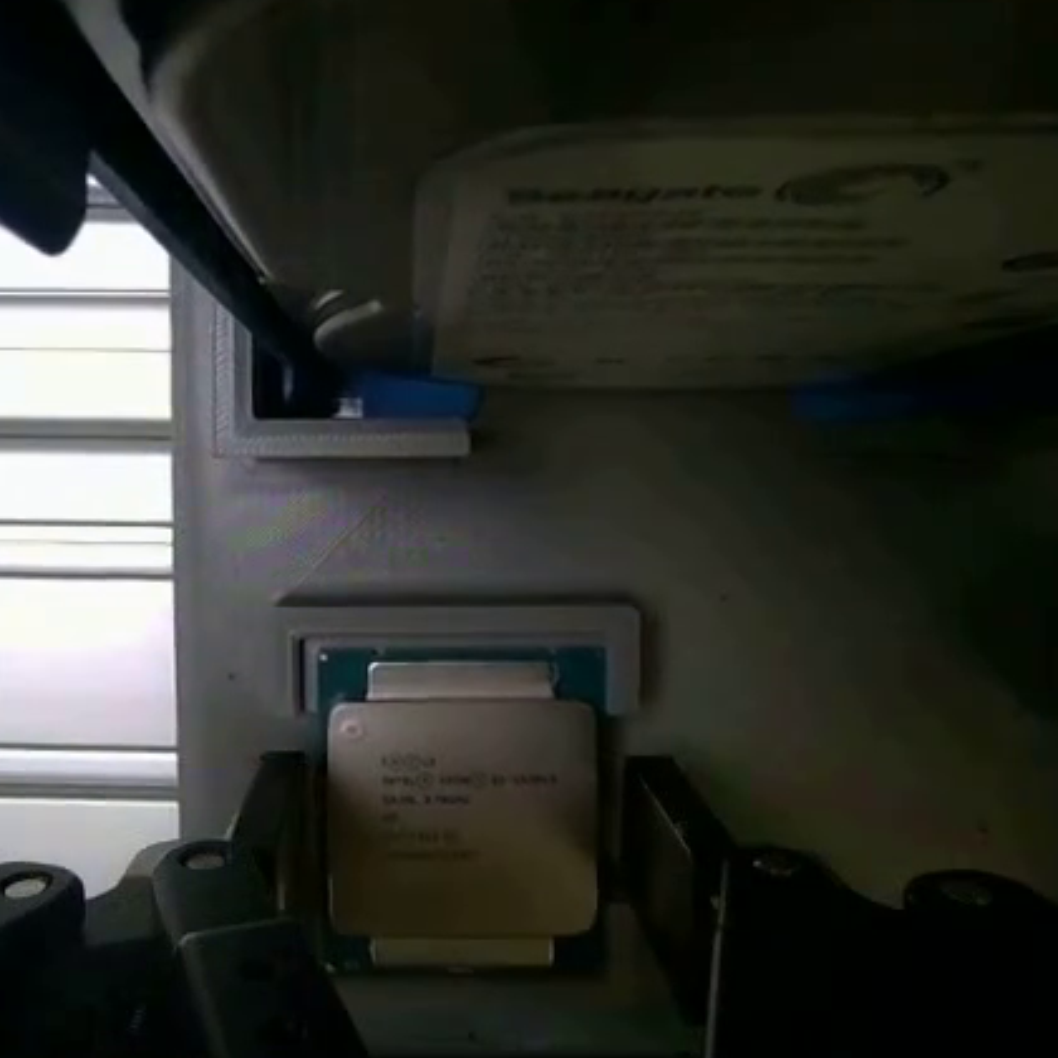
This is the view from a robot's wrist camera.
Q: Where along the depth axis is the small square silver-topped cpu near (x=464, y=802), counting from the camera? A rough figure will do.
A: Maybe 15 centimetres.
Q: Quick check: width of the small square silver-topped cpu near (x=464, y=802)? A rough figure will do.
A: Just about 4 centimetres.
